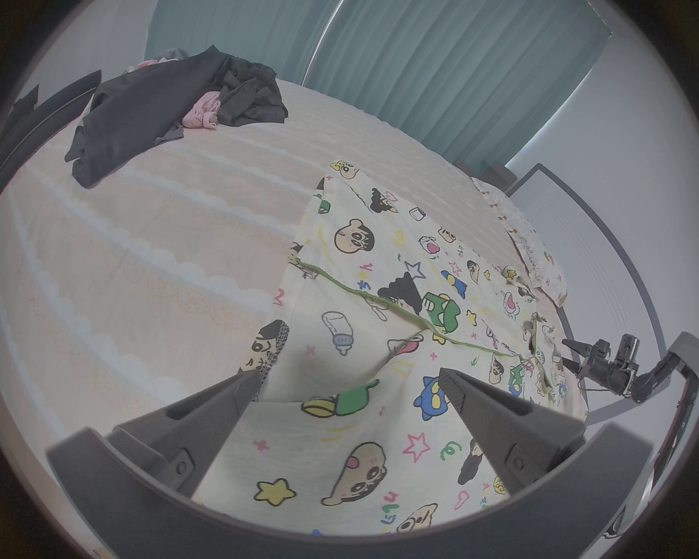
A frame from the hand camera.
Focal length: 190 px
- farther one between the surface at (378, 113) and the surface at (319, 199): the surface at (378, 113)
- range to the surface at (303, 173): 9.2 inches
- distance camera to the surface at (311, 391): 4.2 inches
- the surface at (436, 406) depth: 5.2 inches
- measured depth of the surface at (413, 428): 4.5 inches
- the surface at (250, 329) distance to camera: 4.5 inches
